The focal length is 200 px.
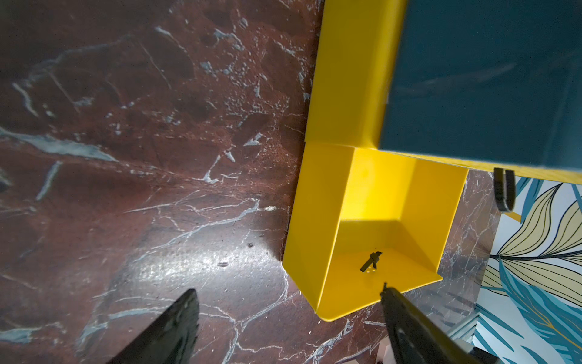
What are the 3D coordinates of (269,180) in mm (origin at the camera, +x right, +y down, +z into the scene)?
(-18, -1, 175)

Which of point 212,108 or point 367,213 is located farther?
point 367,213

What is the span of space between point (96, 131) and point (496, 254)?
0.879 m

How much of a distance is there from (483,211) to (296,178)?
531 millimetres

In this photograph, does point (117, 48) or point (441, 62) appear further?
point (117, 48)

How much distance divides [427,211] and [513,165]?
213 millimetres

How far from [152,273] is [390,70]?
19.5 centimetres

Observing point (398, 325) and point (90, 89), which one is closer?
point (398, 325)

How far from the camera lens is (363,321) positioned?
29.5cm

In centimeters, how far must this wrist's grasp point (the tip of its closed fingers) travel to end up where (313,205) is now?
7.6

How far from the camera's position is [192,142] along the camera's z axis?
140mm

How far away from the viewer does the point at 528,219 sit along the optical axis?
1.765 feet

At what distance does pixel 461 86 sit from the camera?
8.2 centimetres

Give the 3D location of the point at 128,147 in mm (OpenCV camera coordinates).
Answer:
(-98, -19, 124)

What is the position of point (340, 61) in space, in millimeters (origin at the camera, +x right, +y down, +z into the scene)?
(35, -78, 141)

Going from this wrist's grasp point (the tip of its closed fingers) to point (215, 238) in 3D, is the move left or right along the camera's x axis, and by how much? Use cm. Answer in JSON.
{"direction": "left", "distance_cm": 6.0}

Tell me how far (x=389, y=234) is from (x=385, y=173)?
87 mm

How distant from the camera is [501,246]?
1.895 ft

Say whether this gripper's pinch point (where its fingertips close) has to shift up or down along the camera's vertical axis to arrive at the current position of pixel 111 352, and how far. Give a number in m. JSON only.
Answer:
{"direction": "down", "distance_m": 0.060}

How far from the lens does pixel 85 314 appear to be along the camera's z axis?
12.8cm

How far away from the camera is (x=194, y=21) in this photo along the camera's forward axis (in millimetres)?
128

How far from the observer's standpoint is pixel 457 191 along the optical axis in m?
0.230

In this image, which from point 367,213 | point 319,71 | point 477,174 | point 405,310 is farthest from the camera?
point 477,174

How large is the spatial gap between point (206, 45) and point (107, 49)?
53mm

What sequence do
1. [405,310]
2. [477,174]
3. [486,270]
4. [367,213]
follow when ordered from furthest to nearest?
[486,270], [477,174], [367,213], [405,310]

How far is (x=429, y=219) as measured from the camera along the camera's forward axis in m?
0.252

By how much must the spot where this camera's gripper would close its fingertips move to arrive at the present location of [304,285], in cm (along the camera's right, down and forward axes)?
(1.1, 2.7, 6.7)
